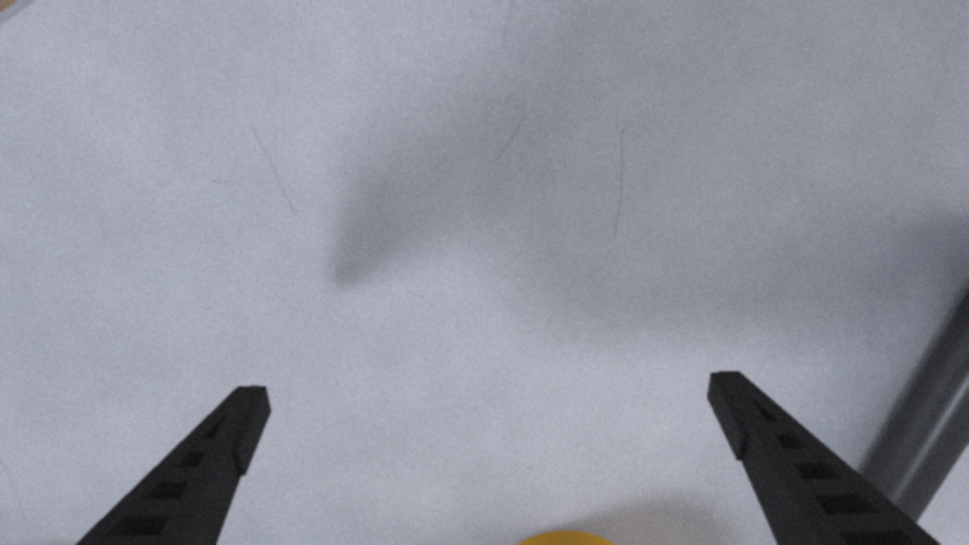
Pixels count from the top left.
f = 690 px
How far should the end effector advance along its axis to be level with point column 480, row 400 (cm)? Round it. 3
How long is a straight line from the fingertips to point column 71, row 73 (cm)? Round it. 9
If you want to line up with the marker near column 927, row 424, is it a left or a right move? right
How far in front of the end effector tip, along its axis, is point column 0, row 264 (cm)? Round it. 3
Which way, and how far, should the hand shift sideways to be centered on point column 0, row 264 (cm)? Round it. 9 to the left
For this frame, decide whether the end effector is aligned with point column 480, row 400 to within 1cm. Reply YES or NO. NO
